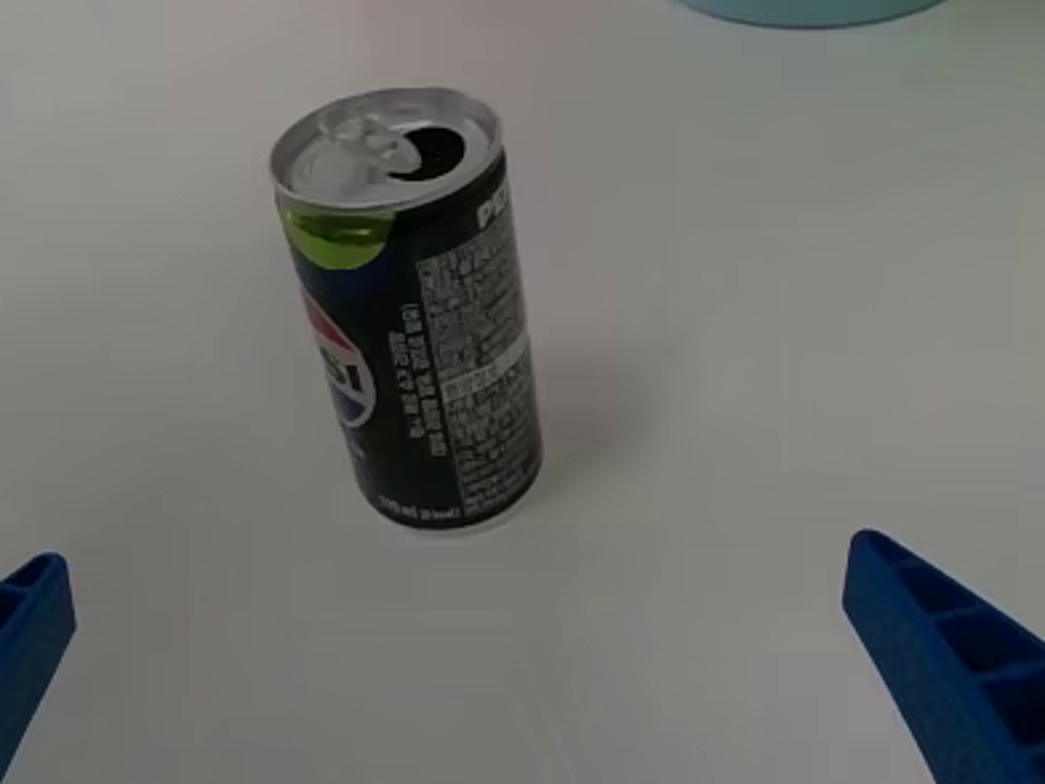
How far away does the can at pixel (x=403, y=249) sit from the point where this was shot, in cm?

22.0cm.

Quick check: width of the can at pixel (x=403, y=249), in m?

Something like 0.049m.

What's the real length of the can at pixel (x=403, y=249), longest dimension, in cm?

Probably 11.1cm.

